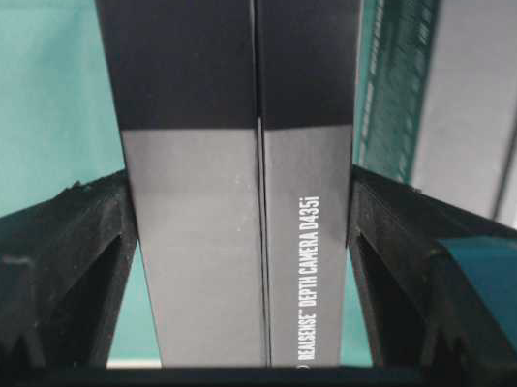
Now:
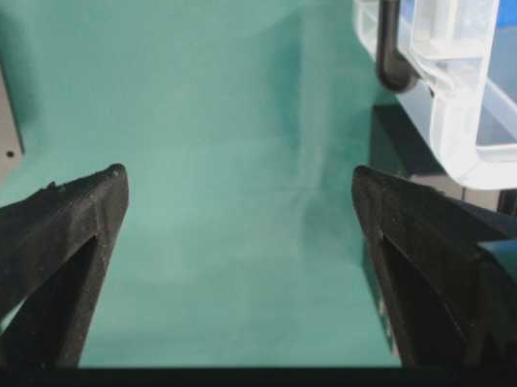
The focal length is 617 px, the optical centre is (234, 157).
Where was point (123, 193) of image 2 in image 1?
moved
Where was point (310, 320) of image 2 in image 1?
hidden
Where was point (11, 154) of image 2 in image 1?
out of view
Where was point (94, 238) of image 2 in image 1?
on the gripper
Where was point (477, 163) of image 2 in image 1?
out of view
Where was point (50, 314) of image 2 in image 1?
on the gripper
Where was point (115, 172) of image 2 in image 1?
on the gripper
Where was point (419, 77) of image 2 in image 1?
out of view
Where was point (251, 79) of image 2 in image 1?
out of view
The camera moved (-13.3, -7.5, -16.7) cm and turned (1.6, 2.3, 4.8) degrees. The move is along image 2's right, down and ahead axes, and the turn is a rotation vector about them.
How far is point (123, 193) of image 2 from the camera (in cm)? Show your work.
In image 1: it moved, so can't triangulate
Depth ≈ 17.1 cm
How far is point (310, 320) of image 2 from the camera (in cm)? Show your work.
In image 1: hidden, so can't triangulate
Depth ≈ 50.5 cm
